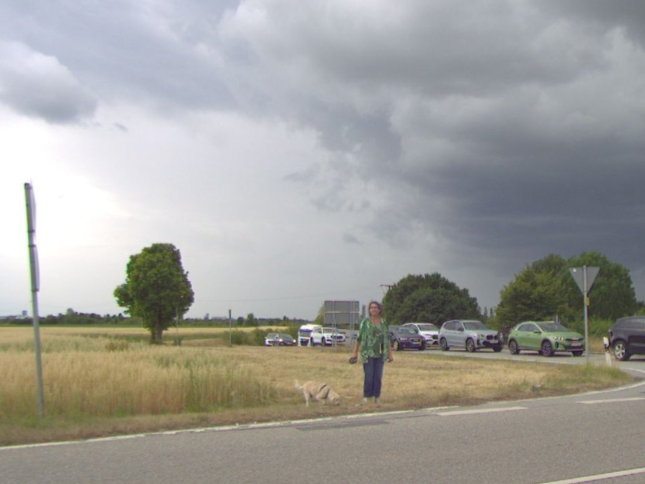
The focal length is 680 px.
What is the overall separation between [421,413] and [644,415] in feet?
10.2

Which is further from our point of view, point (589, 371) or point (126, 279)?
point (126, 279)

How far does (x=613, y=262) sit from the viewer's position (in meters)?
56.8

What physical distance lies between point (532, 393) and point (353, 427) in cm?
470

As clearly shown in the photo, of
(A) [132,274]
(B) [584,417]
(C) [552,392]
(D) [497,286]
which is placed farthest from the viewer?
(A) [132,274]

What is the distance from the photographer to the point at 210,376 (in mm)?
11733

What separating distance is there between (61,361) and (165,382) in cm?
180

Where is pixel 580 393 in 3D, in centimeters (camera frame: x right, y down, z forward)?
(446, 251, 1111)

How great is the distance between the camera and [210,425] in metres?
8.35

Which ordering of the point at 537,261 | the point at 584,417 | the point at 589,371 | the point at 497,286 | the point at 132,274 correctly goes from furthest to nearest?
1. the point at 537,261
2. the point at 132,274
3. the point at 497,286
4. the point at 589,371
5. the point at 584,417

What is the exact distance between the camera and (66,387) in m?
10.5

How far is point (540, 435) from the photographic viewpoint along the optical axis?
7567mm

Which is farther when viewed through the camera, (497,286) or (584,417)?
(497,286)

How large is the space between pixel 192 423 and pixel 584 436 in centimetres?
478

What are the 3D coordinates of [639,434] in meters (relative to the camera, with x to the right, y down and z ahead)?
(3.77, 2.19, 7.52)

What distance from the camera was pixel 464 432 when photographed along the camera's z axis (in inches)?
303

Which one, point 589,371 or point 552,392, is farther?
point 589,371

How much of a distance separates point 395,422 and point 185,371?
4502 mm

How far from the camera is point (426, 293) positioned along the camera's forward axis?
70978 mm

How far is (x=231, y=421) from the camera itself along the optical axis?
8.57 metres

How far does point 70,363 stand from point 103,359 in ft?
1.89

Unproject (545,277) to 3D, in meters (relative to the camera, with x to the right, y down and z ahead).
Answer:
(18.81, 2.78, 55.34)

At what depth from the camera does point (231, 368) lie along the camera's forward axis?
12.5 m
